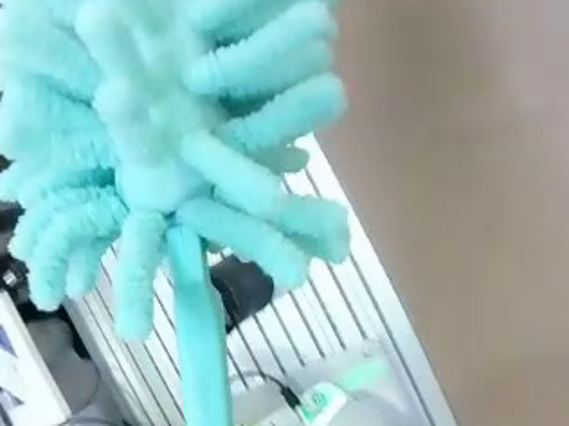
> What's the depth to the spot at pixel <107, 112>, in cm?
About 10.3 centimeters.
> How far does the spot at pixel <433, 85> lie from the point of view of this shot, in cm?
Roughly 52.8 centimeters from the viewpoint.
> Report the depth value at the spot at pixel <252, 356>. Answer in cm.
It's 79.5 centimeters away.
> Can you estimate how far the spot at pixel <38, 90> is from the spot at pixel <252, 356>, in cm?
Roughly 71.1 centimeters.
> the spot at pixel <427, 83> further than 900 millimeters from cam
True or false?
false
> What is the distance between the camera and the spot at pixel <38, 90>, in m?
The spot at pixel <38, 90> sits about 0.113 meters away.
